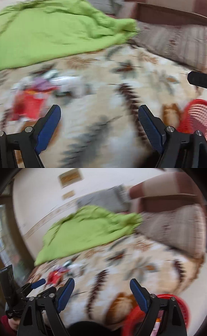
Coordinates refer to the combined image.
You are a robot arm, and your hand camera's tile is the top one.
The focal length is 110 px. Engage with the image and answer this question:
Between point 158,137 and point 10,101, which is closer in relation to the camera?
point 158,137

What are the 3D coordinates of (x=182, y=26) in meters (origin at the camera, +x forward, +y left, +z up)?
(0.575, -0.576, 0.398)

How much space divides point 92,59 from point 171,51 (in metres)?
0.457

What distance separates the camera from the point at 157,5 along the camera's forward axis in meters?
0.660

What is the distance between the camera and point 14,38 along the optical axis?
43.5 cm

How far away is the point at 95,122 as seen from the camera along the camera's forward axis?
25.8 centimetres

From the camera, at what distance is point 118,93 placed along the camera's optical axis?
341 millimetres

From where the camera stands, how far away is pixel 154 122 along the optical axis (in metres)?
0.083

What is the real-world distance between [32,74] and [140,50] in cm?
60.2

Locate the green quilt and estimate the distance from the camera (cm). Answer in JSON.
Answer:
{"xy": [42, 35], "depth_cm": 53.3}

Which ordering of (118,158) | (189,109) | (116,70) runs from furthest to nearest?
(116,70) > (189,109) > (118,158)

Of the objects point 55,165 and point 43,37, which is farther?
point 43,37

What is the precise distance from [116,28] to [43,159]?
0.759 metres

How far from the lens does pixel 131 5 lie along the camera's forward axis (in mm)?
825

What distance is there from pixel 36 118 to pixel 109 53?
491 mm

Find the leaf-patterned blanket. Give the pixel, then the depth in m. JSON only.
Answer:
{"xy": [118, 93], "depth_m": 0.345}

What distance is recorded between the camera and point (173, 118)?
270 mm

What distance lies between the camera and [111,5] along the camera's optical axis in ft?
2.794

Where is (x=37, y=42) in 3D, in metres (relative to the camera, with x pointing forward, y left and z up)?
(0.512, 0.371, 0.227)
